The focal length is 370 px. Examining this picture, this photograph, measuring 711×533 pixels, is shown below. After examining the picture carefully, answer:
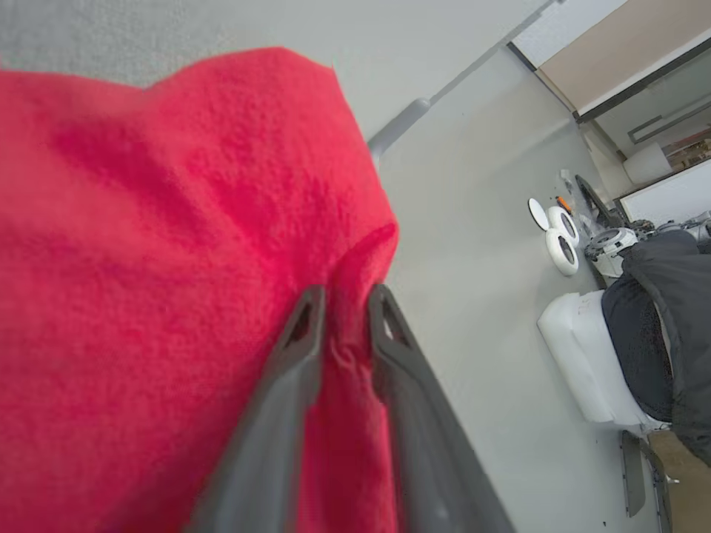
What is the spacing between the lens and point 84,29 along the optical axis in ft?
0.522

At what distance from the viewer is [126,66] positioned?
16.8cm

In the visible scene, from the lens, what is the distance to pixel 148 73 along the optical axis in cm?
17.5

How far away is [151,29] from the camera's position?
188 millimetres
